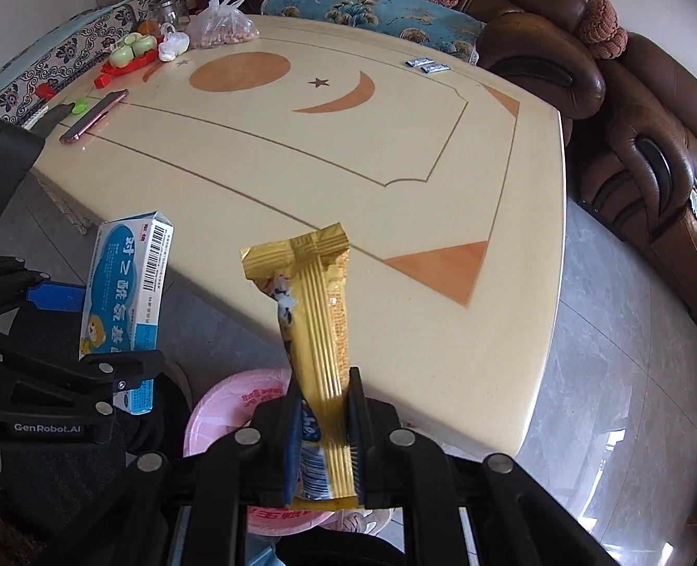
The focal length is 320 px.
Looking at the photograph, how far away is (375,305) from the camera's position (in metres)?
0.303

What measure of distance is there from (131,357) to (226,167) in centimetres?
30.6

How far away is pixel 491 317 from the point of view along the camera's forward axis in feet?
1.018

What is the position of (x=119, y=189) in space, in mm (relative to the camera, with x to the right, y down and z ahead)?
(-312, -135, 344)

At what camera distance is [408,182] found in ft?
1.256

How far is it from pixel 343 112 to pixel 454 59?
43.1 cm

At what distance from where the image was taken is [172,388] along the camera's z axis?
0.504 metres

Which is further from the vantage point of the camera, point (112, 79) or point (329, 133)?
point (112, 79)

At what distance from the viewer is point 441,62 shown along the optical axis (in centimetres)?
59.1

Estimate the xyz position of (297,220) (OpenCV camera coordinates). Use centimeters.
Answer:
(-5.5, -6.8, 33.9)

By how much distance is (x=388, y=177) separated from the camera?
38.3cm

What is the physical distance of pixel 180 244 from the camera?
0.313m

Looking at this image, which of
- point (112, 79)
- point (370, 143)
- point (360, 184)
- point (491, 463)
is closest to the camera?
point (491, 463)

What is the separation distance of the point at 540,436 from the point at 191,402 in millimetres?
902

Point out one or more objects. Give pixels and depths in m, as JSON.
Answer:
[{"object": "wrapper", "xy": [315, 304], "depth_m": 0.105}, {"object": "pink bin", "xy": [230, 402], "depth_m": 0.476}]

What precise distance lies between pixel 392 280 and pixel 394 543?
63.9 centimetres

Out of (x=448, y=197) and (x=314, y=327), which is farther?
(x=448, y=197)

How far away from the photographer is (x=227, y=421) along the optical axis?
0.497m
